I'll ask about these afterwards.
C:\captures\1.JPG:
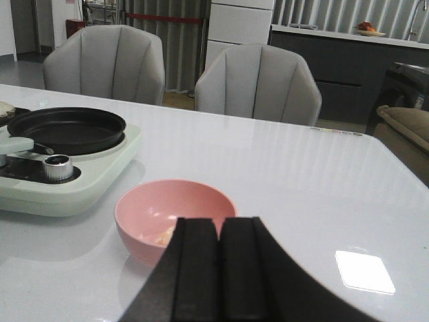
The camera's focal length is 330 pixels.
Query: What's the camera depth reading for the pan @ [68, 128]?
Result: Maybe 55.3 centimeters.
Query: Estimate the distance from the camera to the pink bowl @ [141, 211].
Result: Maybe 39.0 centimeters.
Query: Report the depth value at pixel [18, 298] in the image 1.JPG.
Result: 30.6 centimeters, roughly.
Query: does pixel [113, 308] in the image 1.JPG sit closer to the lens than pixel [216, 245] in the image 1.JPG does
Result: No
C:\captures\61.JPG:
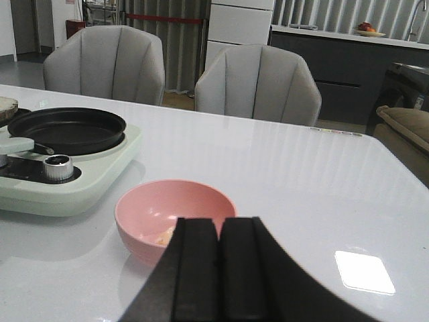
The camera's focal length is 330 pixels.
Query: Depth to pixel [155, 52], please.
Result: Roughly 130.9 centimeters from the viewpoint.
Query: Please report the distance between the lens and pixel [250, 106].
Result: Close to 135.0 centimeters.
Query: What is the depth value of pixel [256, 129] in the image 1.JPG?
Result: Pixel [256, 129] in the image 1.JPG sits about 83.5 centimeters away.
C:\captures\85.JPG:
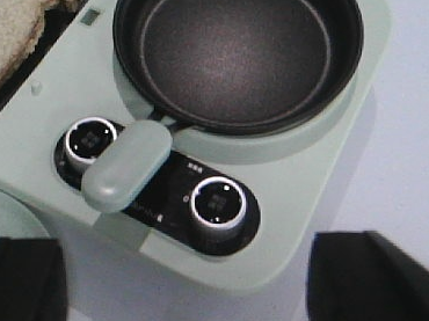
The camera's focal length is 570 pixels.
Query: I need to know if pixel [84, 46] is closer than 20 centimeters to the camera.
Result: No
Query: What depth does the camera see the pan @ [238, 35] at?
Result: Its depth is about 40.0 centimeters.
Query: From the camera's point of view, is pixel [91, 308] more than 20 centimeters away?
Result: Yes
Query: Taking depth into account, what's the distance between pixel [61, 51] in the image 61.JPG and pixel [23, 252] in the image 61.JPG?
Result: I'd say 113.8 centimeters.
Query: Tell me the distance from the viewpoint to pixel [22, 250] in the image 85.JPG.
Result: That's 10.9 centimeters.
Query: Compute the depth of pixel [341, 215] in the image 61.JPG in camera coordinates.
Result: 50.3 centimeters or so.
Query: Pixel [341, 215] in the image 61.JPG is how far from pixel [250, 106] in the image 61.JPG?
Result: Looks like 89.5 centimeters.
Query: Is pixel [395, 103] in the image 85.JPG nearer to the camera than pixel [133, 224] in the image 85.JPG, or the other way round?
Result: Should be pixel [133, 224] in the image 85.JPG.
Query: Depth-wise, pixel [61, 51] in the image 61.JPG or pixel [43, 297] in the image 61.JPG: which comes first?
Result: Pretty sure it's pixel [43, 297] in the image 61.JPG.
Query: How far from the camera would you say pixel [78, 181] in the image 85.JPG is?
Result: Close to 34.1 centimeters.
